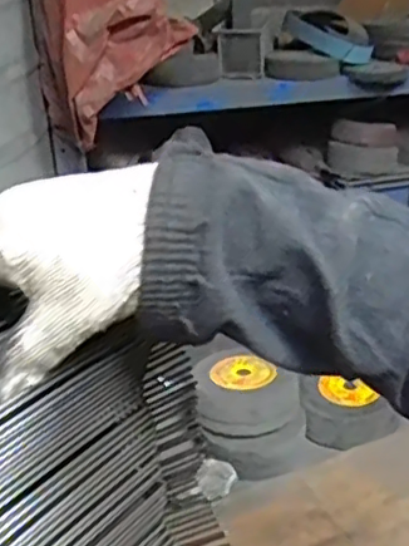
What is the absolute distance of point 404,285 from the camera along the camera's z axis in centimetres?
37.1

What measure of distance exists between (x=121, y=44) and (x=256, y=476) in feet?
3.13

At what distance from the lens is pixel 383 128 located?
2067 mm

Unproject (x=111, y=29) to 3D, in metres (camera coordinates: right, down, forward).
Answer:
(-0.182, -0.480, 1.508)

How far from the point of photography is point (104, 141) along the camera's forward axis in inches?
84.14

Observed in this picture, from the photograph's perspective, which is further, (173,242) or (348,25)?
(348,25)

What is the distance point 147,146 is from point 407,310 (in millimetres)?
1767

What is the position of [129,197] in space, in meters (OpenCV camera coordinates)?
(-0.036, -0.037, 0.376)

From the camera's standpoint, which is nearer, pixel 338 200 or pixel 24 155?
pixel 338 200

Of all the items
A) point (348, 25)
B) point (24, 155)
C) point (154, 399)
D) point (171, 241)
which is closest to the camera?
point (171, 241)

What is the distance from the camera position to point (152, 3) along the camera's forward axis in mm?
1526

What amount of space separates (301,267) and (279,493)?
23.23 inches

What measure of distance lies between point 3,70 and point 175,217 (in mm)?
1287

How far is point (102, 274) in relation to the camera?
37.4 cm

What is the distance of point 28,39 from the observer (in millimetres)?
1645

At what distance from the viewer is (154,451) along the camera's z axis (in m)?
0.52

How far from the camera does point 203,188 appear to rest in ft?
1.21

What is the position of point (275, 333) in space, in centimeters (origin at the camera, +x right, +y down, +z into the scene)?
(3.9, 3.3, 41.2)

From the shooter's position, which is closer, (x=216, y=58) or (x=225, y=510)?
(x=225, y=510)

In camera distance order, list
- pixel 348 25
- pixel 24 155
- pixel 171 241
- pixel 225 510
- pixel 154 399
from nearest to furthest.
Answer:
1. pixel 171 241
2. pixel 154 399
3. pixel 225 510
4. pixel 24 155
5. pixel 348 25

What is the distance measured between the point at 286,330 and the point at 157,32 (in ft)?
3.98

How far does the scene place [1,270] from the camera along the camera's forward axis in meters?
0.38

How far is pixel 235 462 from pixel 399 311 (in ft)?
1.93
